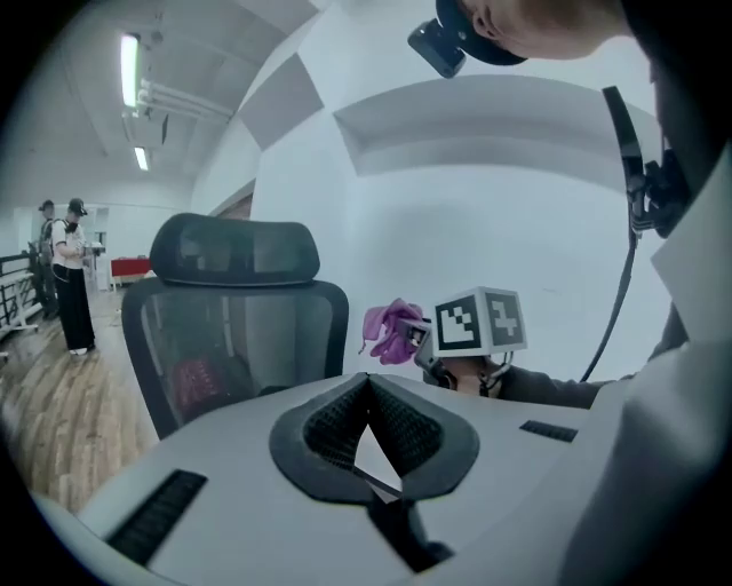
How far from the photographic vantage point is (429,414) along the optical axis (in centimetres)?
6.1

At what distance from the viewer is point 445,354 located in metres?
0.171

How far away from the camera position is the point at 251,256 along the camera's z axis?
352 millimetres

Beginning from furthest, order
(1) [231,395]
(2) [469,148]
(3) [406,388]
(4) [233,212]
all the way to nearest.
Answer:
(4) [233,212]
(2) [469,148]
(1) [231,395]
(3) [406,388]

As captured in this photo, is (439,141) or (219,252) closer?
(219,252)

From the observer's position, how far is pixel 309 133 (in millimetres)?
397

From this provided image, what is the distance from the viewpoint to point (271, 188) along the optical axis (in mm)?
518

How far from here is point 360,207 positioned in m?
0.545

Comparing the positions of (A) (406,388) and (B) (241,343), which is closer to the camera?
(A) (406,388)

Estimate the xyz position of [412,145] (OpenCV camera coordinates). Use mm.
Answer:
(142, -436, 422)

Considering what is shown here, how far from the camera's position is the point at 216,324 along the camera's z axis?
0.303 meters

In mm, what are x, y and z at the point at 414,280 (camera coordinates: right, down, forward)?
(137, -25, 467)

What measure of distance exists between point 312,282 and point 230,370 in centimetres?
28.7

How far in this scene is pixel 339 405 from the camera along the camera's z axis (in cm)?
7.7

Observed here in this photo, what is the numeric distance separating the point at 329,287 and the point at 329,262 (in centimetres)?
10.4

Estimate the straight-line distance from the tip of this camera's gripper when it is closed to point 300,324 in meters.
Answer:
0.349

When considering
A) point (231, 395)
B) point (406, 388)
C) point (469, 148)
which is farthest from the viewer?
point (469, 148)

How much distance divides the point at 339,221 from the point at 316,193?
0.378ft

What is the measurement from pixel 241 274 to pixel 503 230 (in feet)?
2.004

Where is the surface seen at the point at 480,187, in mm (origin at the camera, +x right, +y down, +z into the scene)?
(288, -256, 345)

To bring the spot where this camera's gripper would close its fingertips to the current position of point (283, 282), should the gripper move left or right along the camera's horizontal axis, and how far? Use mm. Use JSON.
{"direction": "left", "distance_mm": 199}

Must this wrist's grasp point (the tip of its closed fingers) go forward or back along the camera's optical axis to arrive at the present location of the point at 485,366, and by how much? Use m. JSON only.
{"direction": "forward", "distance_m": 0.045}

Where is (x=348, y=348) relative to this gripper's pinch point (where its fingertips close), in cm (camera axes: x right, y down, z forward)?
(-6.9, 15.9, 49.5)

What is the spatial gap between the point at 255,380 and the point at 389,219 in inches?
21.80

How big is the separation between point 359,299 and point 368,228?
233 mm

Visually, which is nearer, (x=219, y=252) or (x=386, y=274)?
(x=219, y=252)

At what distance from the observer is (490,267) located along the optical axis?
35.6 centimetres
